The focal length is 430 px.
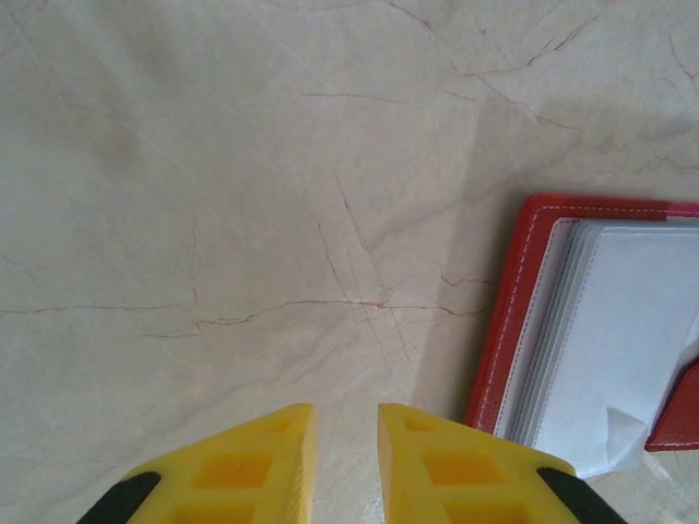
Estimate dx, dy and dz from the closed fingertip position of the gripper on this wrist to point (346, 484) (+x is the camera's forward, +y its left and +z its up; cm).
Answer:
(4.4, 0.0, -3.6)

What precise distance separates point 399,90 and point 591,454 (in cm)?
14.2

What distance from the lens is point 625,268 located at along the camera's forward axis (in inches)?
4.91

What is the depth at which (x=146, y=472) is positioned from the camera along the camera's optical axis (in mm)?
64

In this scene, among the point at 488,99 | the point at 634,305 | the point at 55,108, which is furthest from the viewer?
the point at 634,305

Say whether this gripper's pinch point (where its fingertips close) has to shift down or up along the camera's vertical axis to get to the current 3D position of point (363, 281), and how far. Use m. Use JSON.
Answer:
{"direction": "up", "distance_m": 0.031}

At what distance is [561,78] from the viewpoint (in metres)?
0.108

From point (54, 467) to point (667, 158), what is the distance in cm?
18.9

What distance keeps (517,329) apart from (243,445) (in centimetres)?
8.6

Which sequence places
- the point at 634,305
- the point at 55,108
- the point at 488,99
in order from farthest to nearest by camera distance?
the point at 634,305, the point at 488,99, the point at 55,108

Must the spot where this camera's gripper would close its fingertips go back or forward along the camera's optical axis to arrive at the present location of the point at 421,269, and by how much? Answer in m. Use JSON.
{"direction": "forward", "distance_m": 0.023}

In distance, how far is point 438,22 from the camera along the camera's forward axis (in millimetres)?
93

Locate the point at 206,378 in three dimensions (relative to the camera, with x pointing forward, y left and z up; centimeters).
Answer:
(10.7, 3.4, -2.9)

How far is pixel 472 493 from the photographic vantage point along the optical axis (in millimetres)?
58

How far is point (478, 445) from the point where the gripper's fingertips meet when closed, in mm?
31

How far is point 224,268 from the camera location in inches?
3.87

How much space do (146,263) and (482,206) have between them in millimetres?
84

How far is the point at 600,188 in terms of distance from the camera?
124 millimetres

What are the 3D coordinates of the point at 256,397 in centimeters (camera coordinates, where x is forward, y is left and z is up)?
(11.4, 2.3, -3.6)

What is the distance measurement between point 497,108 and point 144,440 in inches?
4.79

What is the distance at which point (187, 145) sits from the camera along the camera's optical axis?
87 millimetres

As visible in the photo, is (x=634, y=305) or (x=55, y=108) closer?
(x=55, y=108)

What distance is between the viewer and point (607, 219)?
12.2cm

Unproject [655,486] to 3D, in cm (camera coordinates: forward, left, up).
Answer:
(20.2, -14.9, -10.6)

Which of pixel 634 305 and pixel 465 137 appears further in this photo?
pixel 634 305

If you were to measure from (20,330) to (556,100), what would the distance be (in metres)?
0.137
